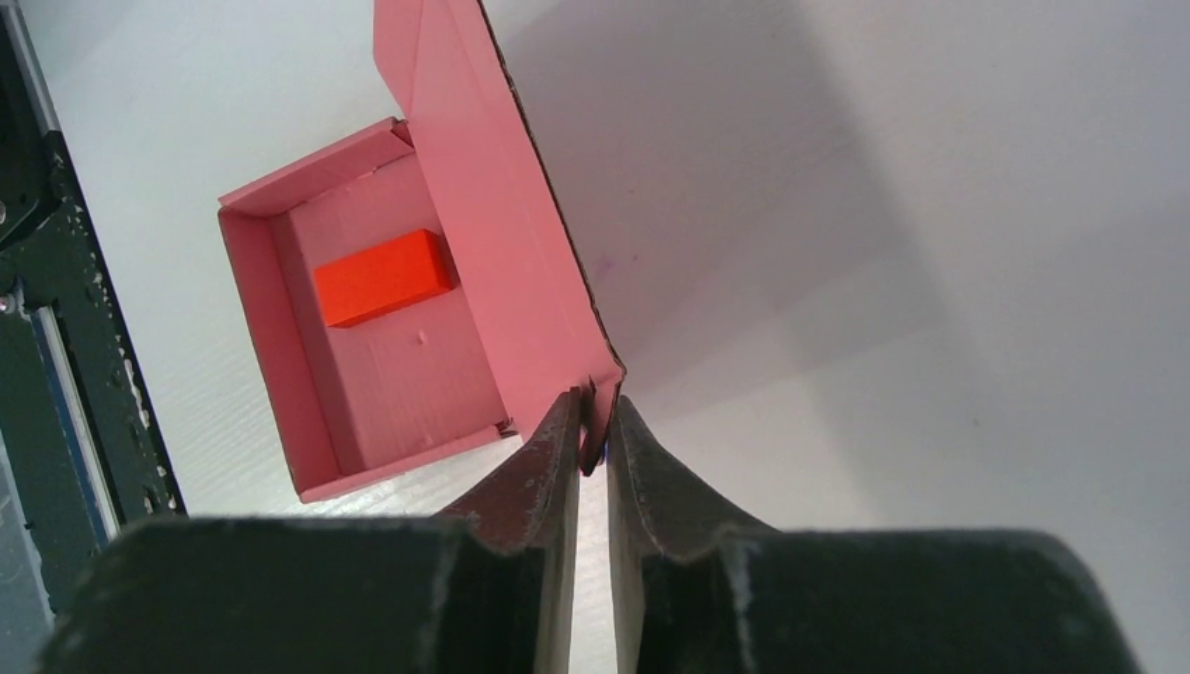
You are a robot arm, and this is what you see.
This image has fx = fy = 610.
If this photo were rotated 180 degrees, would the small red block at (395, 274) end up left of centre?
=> no
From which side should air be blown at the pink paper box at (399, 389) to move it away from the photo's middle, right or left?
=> right
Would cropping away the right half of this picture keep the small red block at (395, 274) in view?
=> yes
